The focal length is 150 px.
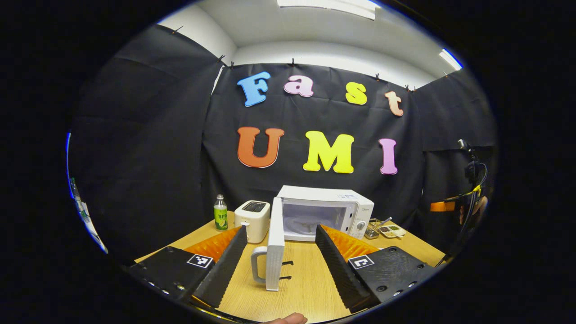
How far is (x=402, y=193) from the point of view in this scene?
2.821 ft

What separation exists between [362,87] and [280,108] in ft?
2.43

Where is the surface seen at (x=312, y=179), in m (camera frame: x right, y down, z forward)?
(0.177, 0.116, 0.922)

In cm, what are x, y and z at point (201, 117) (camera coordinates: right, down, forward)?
(-61.1, -38.7, 86.4)

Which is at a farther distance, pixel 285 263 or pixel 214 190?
pixel 214 190

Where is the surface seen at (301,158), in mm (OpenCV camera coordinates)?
(103, -44, 929)

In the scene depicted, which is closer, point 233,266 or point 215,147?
point 233,266

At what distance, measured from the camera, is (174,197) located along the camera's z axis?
69.8 centimetres

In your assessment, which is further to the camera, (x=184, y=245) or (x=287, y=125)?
(x=287, y=125)

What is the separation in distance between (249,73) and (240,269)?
1407 mm

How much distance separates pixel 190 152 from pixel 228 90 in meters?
0.63

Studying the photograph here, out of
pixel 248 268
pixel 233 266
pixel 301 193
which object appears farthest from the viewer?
pixel 301 193

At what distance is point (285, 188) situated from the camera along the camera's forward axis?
2.456ft

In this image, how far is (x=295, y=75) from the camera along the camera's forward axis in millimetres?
943

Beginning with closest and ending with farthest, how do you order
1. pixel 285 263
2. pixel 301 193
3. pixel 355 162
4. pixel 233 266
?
pixel 233 266 → pixel 285 263 → pixel 301 193 → pixel 355 162

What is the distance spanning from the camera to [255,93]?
0.95 meters

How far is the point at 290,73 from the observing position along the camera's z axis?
0.94 meters

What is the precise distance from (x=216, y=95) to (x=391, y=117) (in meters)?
1.44

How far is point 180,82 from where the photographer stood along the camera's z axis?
1.987ft

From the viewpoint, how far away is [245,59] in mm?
987

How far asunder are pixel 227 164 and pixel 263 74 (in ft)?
2.79

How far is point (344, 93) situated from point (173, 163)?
4.369ft

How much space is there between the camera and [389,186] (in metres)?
0.88
